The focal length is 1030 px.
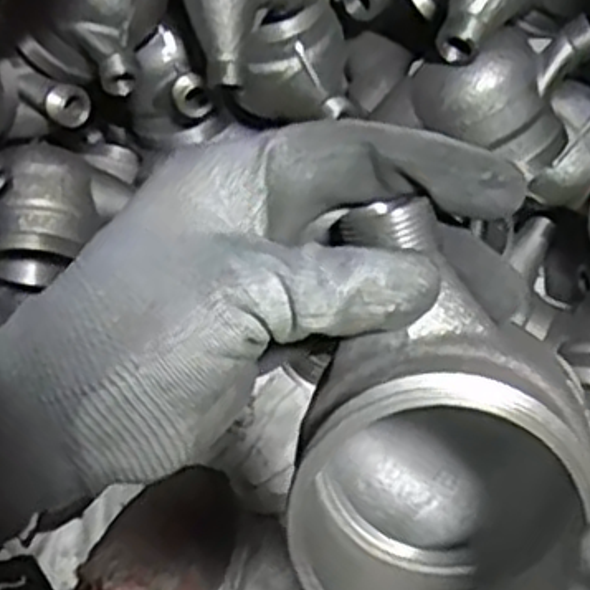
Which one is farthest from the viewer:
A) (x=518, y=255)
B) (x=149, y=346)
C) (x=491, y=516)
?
(x=518, y=255)

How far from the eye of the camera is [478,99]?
23.30 inches

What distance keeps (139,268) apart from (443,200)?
81 mm

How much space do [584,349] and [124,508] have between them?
35.0 cm

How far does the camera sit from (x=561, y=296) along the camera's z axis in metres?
0.771

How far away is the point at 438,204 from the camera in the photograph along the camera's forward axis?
272 mm

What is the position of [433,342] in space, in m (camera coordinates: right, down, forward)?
(0.036, 0.013, 0.268)

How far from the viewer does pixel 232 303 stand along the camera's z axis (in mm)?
244

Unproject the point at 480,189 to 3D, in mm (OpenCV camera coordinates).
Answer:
(48, -27, 268)

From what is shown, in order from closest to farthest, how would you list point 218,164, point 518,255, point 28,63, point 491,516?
1. point 218,164
2. point 491,516
3. point 28,63
4. point 518,255

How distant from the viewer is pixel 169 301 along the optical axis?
0.805 ft

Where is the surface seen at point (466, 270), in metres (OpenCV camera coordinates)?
(0.046, -0.007, 0.280)

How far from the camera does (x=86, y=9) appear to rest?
64.0cm

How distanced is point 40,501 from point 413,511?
0.122 metres

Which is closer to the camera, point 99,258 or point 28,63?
point 99,258

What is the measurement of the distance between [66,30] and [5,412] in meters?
0.451

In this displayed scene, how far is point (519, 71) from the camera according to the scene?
595mm

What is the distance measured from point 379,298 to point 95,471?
8.6 centimetres

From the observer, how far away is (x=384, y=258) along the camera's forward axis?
25.9cm

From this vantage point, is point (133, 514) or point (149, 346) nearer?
point (149, 346)

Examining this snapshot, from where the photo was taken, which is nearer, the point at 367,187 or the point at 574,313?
the point at 367,187

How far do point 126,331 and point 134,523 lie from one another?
1.710ft

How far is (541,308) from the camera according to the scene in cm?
74.1
